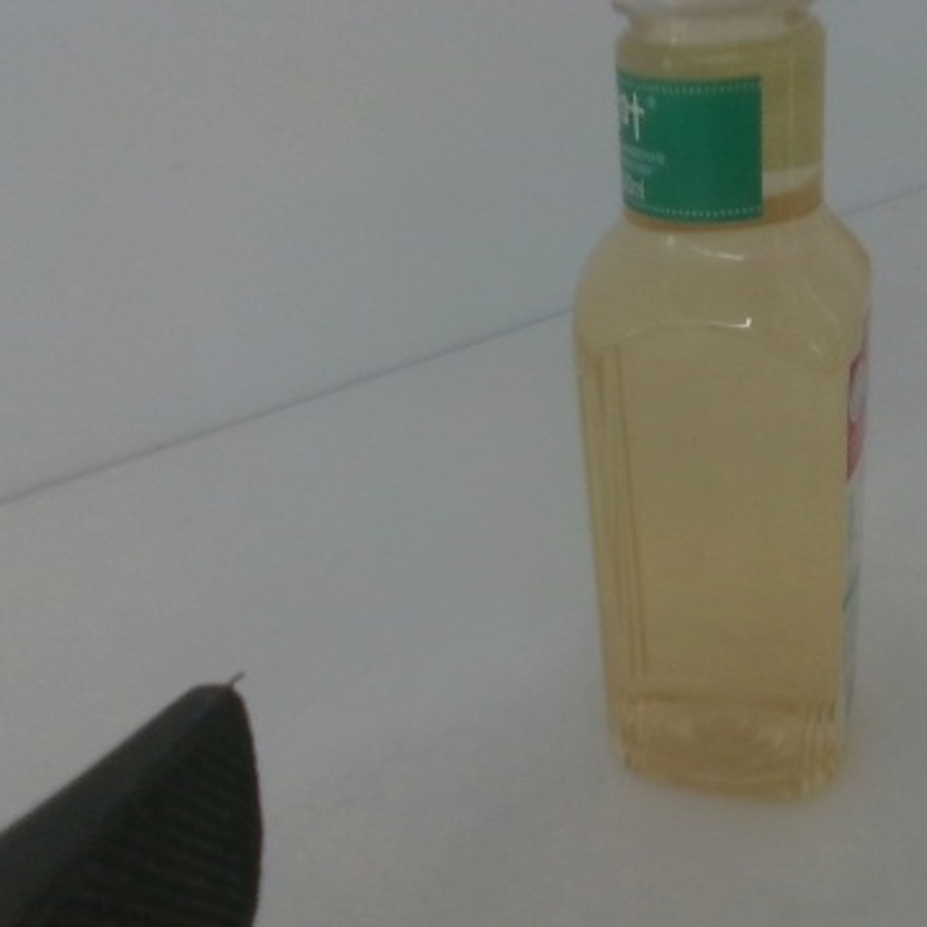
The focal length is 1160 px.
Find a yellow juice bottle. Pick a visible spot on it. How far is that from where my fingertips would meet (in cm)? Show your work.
Where the fingertips would meet: pixel (618, 749), depth ≈ 11.9 cm
Yellow juice bottle: pixel (719, 299), depth ≈ 22.6 cm
Ahead = object depth - fingertip depth = 22.6 - 11.9 = 10.7 cm
Right of the fingertips ≈ 2.3 cm
Down from the fingertips ≈ -6.2 cm
Straight-line distance = √(ahead² + right² + down²) = √(10.7² + 2.3² + (-6.2)²) = 12.6 cm
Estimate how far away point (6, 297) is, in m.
0.42
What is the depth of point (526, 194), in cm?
51.6
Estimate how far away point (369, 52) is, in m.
0.45
